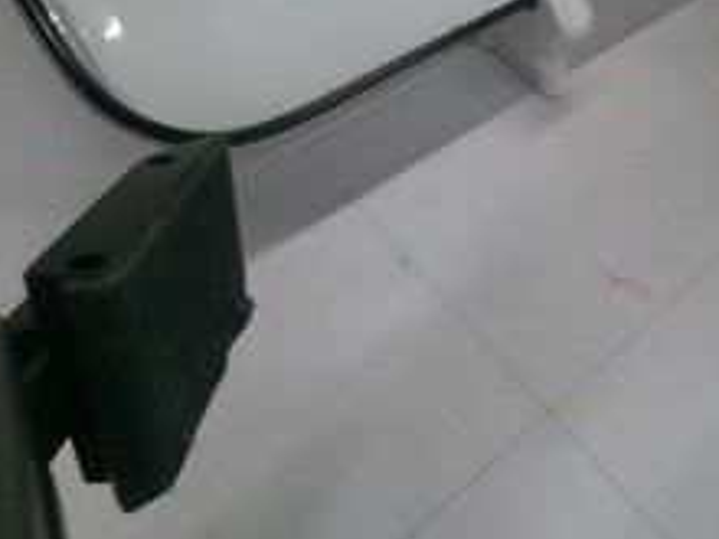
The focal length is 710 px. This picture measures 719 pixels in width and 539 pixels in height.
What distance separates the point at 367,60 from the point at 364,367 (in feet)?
0.230

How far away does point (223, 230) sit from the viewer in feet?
0.332

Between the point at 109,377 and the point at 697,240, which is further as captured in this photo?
the point at 697,240

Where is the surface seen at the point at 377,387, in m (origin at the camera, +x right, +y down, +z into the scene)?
(0.005, 0.026, 0.158)

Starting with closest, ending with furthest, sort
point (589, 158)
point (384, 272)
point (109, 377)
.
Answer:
1. point (109, 377)
2. point (384, 272)
3. point (589, 158)

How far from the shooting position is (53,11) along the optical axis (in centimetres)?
13.8

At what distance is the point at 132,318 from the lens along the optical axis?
0.249 ft

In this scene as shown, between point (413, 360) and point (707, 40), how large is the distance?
6.15 inches

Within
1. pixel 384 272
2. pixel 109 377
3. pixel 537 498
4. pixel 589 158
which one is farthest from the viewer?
pixel 589 158

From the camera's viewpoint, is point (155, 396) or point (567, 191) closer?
point (155, 396)

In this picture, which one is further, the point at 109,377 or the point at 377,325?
the point at 377,325

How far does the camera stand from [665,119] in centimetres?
20.5

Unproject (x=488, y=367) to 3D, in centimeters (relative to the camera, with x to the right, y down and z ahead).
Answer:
(3.0, 2.3, 16.2)

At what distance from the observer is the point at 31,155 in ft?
0.614

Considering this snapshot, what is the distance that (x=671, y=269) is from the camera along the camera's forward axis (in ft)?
0.583

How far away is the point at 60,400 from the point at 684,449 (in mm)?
131

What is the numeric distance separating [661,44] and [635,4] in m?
0.019

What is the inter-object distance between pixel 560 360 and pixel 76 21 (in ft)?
0.404

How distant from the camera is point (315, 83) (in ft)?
0.520

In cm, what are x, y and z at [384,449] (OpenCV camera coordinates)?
(0.6, 3.8, 15.1)

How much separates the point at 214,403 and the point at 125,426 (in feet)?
0.253

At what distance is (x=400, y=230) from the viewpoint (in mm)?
180

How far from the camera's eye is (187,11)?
14.7cm
